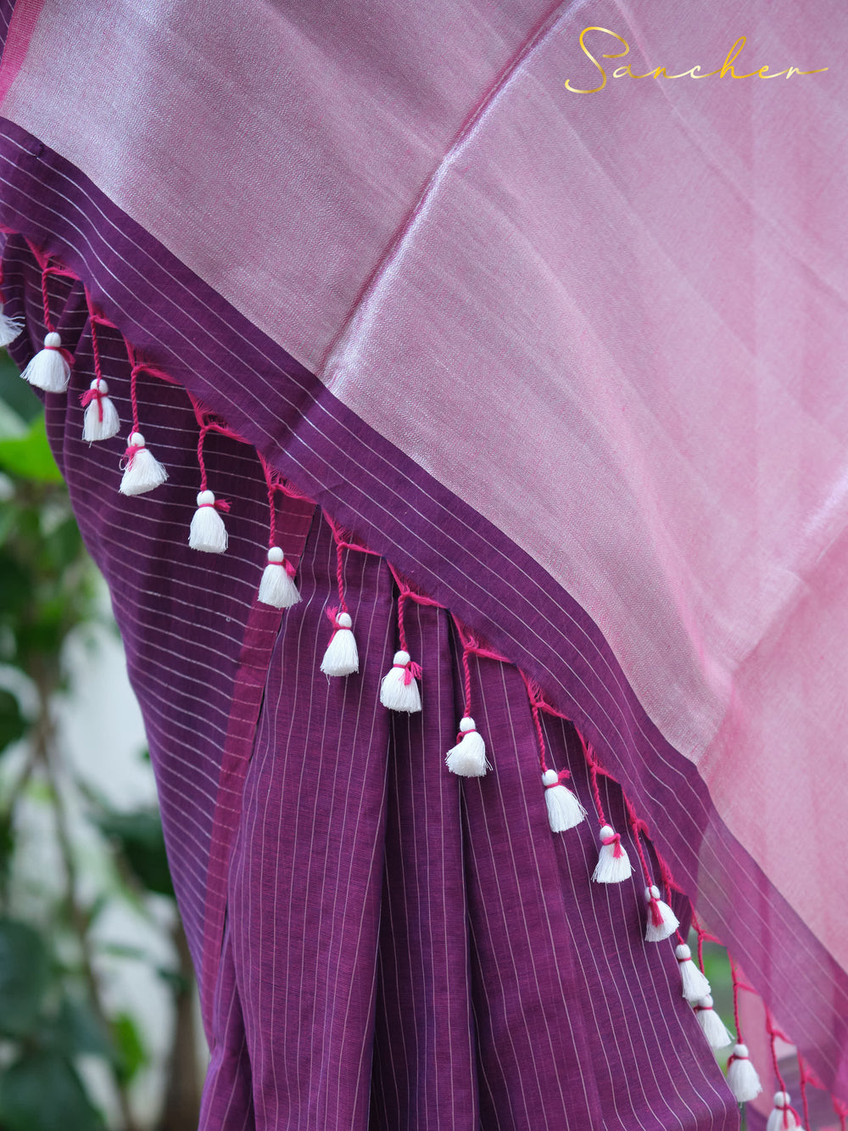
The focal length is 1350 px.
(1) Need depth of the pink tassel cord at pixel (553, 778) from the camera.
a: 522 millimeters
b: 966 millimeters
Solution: a
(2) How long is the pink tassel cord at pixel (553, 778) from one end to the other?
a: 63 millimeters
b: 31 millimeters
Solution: a
